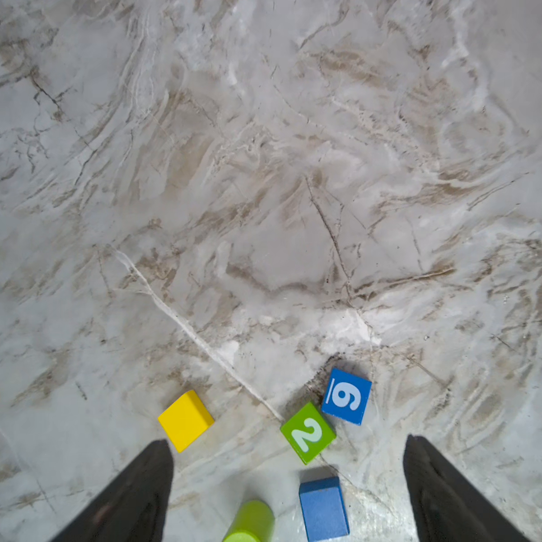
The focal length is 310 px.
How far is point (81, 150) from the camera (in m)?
0.296
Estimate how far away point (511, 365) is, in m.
0.223
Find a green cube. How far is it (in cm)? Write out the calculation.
Pixel: (308, 432)
Edge pixels: (291, 445), (324, 420)
Apparent size = sqrt((324 - 291)^2 + (445 - 420)^2) = 41 px
Physical size ≈ 2.9 cm
Depth = focal length * physical size / apparent size = 310 * 2.9 / 41 = 21.9 cm
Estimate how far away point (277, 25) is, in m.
0.290
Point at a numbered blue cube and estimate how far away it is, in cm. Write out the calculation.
Pixel: (344, 403)
Edge pixels: (327, 389), (366, 403)
Apparent size = sqrt((366 - 327)^2 + (403 - 389)^2) = 41 px
Physical size ≈ 2.9 cm
Depth = focal length * physical size / apparent size = 310 * 2.9 / 41 = 21.9 cm
